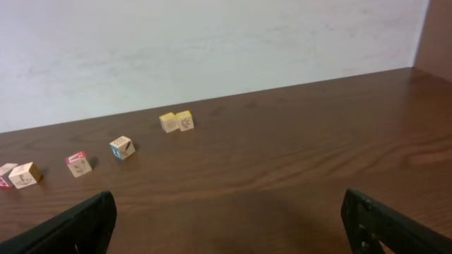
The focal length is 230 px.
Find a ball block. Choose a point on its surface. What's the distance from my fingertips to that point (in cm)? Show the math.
Where the fingertips would meet: pixel (223, 210), depth ≈ 9.5 cm
Ball block: pixel (25, 175), depth ≈ 38.5 cm
Forward = object depth - fingertip depth = 38.5 - 9.5 = 29.0 cm
Right of the fingertips ≈ -33.6 cm
Down from the fingertips ≈ 4.9 cm
Straight-line distance = sqrt(forward^2 + right^2 + down^2) = sqrt(29.0^2 + (-33.6)^2 + 4.9^2) = 44.7 cm
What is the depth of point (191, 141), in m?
0.448
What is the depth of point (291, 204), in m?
0.292
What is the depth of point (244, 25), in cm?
52.6
